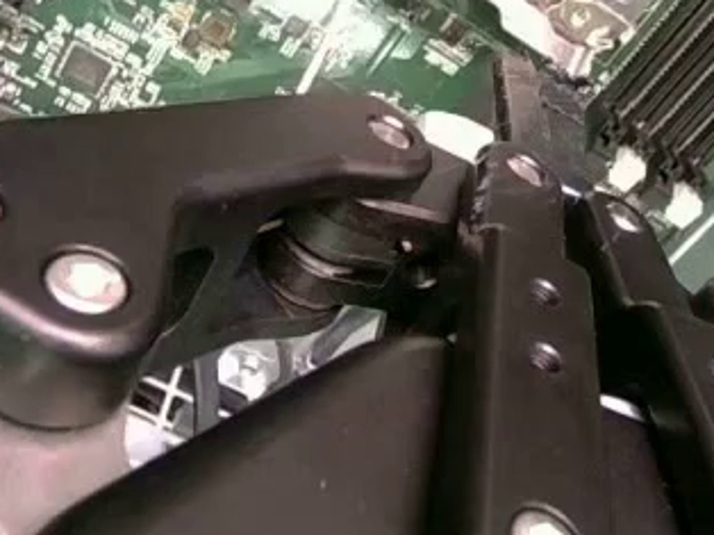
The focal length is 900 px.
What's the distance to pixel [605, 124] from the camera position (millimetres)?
~225 millimetres
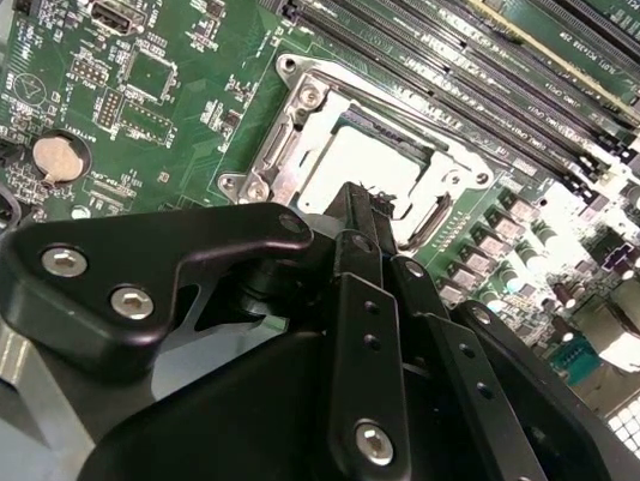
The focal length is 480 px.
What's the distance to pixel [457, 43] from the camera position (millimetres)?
~174 millimetres
